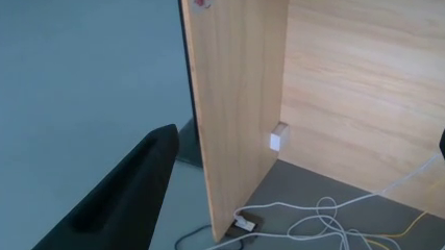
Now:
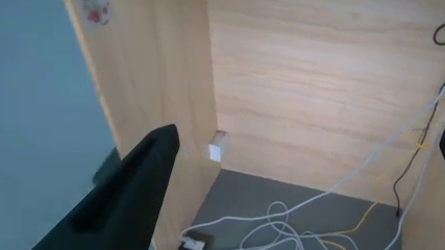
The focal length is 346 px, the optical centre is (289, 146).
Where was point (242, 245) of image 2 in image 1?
[289, 232]
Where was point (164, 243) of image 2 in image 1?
[220, 217]
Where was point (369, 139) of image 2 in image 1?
[428, 146]
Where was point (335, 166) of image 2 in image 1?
[388, 169]
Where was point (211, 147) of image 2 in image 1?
[272, 136]
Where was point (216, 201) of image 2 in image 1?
[269, 188]
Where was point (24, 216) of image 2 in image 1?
[101, 177]
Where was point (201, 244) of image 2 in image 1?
[251, 224]
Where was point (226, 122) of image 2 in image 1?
[289, 114]
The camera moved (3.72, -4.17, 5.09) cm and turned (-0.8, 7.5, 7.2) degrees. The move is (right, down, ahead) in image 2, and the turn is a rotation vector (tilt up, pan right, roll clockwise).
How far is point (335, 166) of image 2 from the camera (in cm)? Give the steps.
Match in image 1: (388, 169)
Lens distortion: small
Corrected for the turn = (388, 169) rotated by (0.8, -7.5, -7.2) degrees = (342, 154)
Shift in y = 154 - 166 = -12 px
Pixels from centre = 154 - 146 = 8 px
Depth = (focal length · move down - pixels from centre · move ahead) / shift = (346 · (-4.17) - 8 · 5.09) / (-12) = (-1442.82 - 40.72) / (-12) = -1483.54 / (-12) = 123.6 cm
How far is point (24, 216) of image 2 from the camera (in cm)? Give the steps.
Match in image 1: (101, 177)
Lens distortion: too large to triangulate
Depth by eye ≈ 123.2 cm
